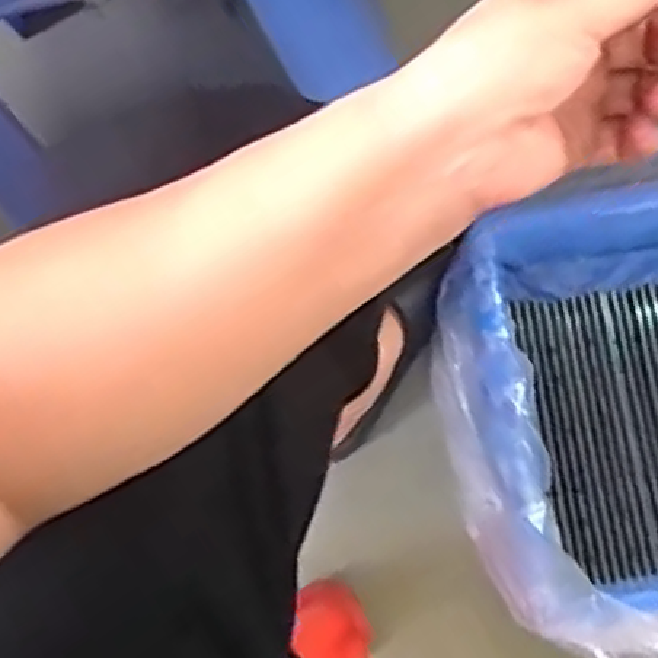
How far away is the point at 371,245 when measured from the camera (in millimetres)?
338

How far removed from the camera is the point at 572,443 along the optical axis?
2.534 feet

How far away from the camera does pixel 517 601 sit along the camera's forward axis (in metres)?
0.70

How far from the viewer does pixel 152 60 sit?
3.365 ft

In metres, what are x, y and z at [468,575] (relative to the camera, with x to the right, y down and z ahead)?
(0.118, 0.201, 0.826)

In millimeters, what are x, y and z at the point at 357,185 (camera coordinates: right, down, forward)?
(10, -50, 325)

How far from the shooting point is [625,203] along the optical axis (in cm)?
73.1

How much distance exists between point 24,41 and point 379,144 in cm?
76.5

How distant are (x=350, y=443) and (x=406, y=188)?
49.0 cm

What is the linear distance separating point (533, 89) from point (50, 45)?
2.596 ft

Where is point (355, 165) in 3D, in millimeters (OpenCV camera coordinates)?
(9, -56, 324)

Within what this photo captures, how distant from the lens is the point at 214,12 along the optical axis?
99.4 centimetres

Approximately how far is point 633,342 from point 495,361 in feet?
0.50

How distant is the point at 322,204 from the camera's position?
0.33m

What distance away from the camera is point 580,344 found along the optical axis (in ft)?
2.60

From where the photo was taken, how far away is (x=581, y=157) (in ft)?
1.23
